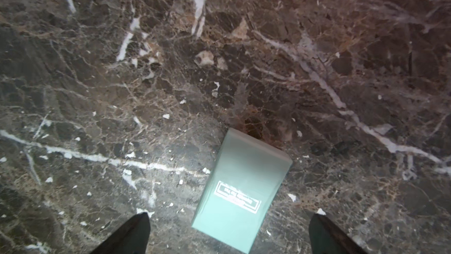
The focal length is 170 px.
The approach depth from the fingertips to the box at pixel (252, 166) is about 1.6 in.
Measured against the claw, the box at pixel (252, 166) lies right.
